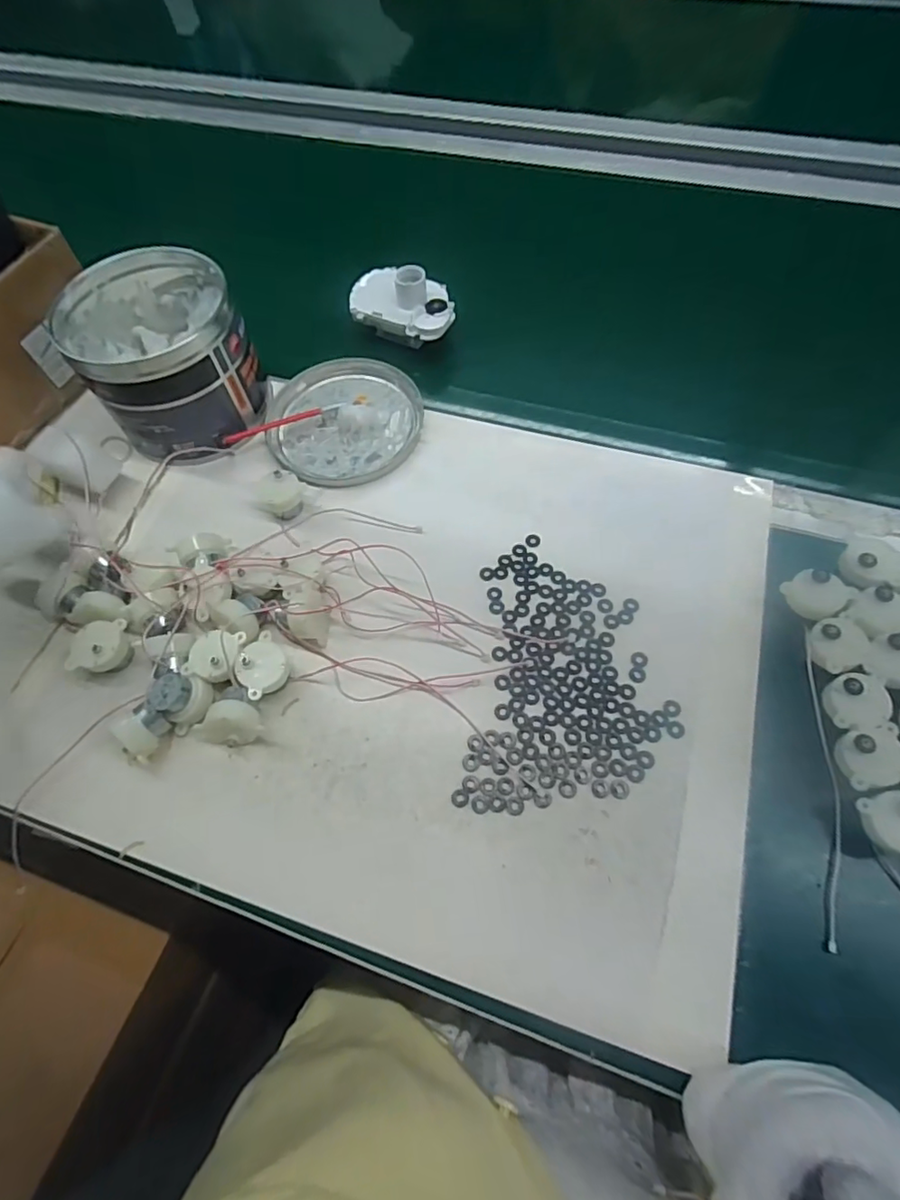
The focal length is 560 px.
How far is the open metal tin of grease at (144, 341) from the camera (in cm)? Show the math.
Edge pixels: (89, 266), (222, 448)
Physical size ≈ 18.1 cm
Size in pixels = √((222 - 89)² + (448 - 266)²) = 225 px
Depth = focal length · physical size / size in pixels = 560 · 18.1 / 225 = 45.0 cm
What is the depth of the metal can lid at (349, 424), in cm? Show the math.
Edge pixels: (267, 417), (424, 417)
Physical size ≈ 13.3 cm
Size in pixels = 424 - 267 = 157 px
Depth = focal length · physical size / size in pixels = 560 · 13.3 / 157 = 47.4 cm
